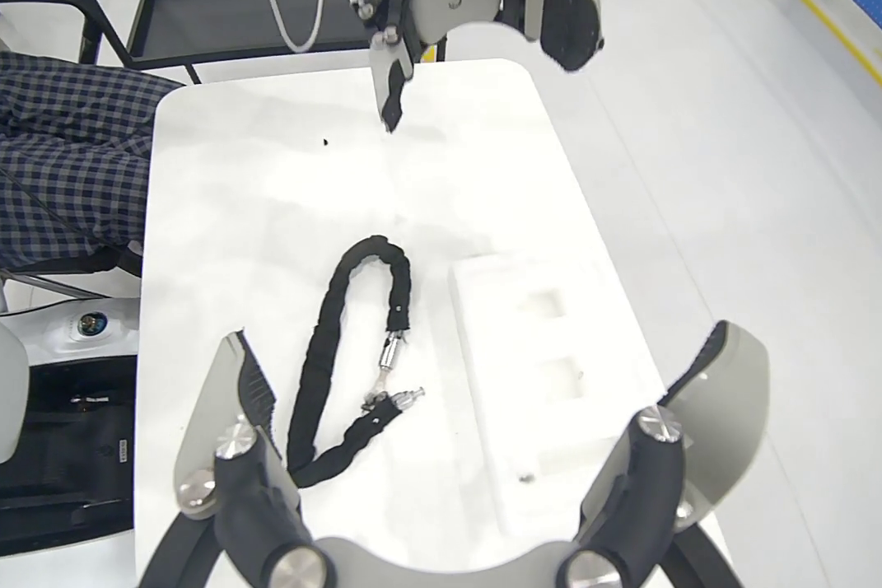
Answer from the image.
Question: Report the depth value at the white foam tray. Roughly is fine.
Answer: approx. 442 millimeters

